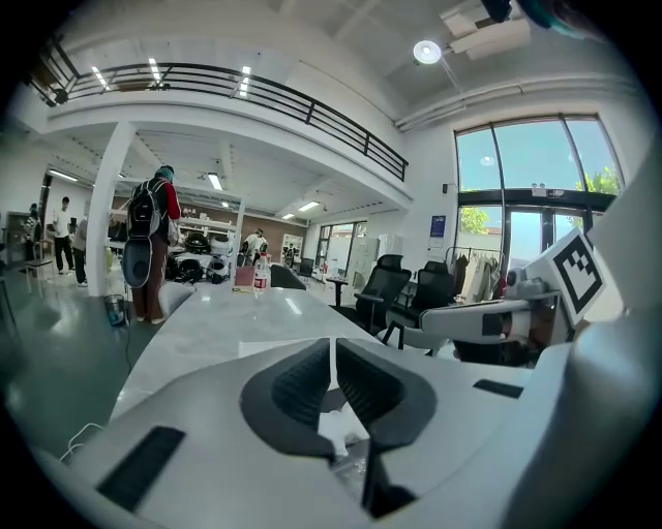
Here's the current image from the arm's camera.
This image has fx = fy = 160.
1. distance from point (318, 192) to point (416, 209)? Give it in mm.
2452 millimeters
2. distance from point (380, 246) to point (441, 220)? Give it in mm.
1454 millimeters
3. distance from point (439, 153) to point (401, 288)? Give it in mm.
3451 millimeters
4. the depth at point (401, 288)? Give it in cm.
127.3 centimeters
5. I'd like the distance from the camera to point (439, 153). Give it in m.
2.575 meters
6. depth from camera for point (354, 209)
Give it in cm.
476.5 centimeters
